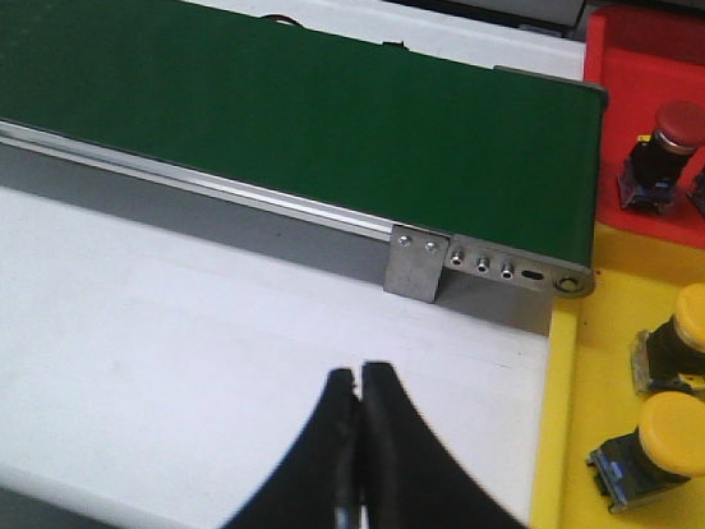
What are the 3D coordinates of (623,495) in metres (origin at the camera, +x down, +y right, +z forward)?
(0.114, 0.135, 0.319)

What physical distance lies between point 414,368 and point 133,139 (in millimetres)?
218

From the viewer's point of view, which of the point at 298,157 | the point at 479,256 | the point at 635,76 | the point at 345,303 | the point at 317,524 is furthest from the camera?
the point at 635,76

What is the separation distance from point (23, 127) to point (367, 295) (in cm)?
23.4

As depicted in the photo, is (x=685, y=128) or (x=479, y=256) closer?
(x=479, y=256)

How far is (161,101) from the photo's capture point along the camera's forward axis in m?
0.40

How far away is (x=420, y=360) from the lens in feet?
1.25

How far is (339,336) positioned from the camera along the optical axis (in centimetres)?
39.0

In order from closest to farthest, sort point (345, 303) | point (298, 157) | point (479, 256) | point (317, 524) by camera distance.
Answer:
point (317, 524), point (479, 256), point (298, 157), point (345, 303)

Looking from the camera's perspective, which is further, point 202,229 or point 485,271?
point 202,229

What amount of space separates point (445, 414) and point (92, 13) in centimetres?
36.5

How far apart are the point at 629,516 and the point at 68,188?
409 mm

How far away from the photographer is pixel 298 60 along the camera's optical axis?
1.397ft

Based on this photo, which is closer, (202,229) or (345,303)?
(345,303)

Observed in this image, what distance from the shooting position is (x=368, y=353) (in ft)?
1.26

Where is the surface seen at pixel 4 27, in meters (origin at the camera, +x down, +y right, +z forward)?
(-0.164, -0.240, 0.434)

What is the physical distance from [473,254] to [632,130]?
0.784 feet

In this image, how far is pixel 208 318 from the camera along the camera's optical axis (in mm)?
394

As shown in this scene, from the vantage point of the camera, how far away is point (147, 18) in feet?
1.46

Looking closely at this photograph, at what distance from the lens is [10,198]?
1.450 ft

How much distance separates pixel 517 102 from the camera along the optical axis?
0.41 metres

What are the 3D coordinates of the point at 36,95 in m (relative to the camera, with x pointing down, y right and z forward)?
(-0.107, -0.199, 0.397)

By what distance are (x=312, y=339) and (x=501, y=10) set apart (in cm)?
37.2
